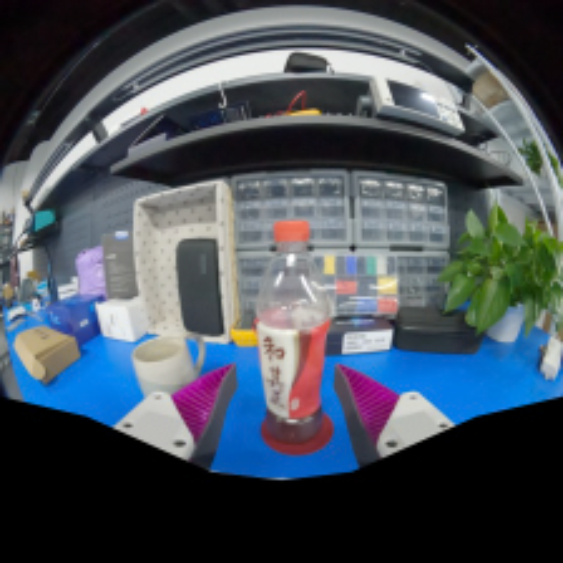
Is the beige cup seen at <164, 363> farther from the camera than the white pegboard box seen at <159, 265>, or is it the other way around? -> The white pegboard box lies farther out.
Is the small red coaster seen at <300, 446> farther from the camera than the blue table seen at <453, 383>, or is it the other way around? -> The blue table lies farther out.
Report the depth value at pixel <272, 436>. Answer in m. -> It's about 0.201 metres away.
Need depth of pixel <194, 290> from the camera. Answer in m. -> It's about 0.455 metres away.
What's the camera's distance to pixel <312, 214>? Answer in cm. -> It's about 48.9 centimetres away.
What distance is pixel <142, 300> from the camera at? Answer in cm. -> Maybe 48.0 centimetres.
